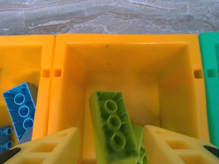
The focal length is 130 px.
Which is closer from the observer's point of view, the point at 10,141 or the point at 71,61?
the point at 71,61

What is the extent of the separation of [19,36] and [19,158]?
102mm

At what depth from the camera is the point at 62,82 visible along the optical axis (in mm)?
105

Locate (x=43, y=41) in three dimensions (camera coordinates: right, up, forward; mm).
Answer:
(-56, 34, 113)

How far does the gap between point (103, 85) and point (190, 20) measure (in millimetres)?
162

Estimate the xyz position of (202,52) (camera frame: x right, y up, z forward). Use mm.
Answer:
(75, 24, 108)

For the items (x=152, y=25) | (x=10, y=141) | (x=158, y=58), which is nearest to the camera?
(x=158, y=58)

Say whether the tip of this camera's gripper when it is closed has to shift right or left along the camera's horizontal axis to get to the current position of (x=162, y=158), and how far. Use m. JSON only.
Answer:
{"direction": "right", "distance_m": 0.024}

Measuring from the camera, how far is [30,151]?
0.061 metres

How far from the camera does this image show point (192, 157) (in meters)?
0.058

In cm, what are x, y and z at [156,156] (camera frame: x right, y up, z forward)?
(2.4, -3.9, 7.0)

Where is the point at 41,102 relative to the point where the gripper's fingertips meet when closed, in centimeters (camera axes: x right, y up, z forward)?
(-5.5, 1.9, 1.1)

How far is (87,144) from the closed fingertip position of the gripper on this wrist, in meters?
0.088

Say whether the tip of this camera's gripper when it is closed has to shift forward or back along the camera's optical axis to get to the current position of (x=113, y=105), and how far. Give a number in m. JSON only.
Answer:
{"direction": "forward", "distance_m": 0.036}

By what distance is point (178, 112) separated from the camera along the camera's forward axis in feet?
0.402

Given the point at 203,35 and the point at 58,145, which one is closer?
the point at 58,145

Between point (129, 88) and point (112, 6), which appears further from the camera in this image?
point (112, 6)

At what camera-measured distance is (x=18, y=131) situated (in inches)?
5.97

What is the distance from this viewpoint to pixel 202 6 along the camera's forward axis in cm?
20.0

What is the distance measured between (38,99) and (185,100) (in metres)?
0.120

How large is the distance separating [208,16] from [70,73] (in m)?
0.218

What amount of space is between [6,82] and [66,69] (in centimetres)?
13.0

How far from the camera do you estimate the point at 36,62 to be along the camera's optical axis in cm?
15.2

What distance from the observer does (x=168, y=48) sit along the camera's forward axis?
11.5cm

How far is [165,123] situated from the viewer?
152 millimetres

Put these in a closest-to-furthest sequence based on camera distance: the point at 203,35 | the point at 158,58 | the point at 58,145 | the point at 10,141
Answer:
the point at 58,145, the point at 203,35, the point at 158,58, the point at 10,141

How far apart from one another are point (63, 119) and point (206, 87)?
114 mm
